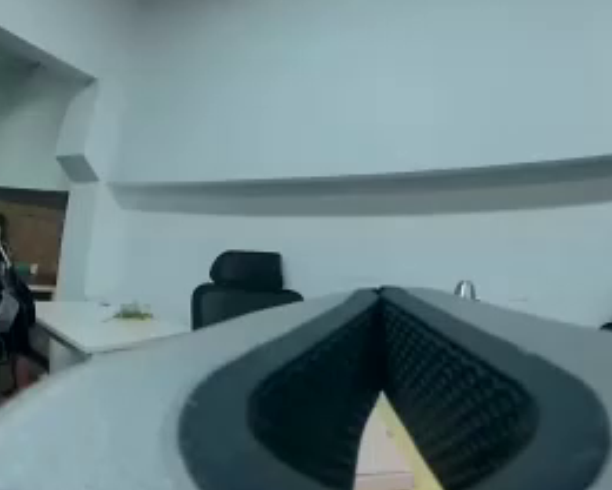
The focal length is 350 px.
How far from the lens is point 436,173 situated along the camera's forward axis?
1.284 m

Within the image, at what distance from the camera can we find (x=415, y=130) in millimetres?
1276

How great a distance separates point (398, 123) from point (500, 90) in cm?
42.1

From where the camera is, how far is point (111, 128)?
7.073 ft

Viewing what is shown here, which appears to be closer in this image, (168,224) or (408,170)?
(408,170)

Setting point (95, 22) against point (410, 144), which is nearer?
point (410, 144)

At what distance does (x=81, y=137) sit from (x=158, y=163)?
64.2 centimetres

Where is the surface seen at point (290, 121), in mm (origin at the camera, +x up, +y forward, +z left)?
(548, 1547, 80)

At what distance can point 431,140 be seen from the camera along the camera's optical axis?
1.247m

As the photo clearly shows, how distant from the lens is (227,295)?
170.8 cm

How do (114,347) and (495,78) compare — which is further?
(114,347)

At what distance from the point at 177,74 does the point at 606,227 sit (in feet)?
7.592

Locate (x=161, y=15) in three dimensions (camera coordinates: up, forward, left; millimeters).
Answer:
(1519, 2101, 1093)

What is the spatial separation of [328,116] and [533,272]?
1.047m

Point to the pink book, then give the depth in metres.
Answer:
[384,448], 0.748 metres

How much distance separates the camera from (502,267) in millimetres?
1273

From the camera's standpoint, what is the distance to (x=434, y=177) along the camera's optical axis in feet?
4.566

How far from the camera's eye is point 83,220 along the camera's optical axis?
2.222 metres
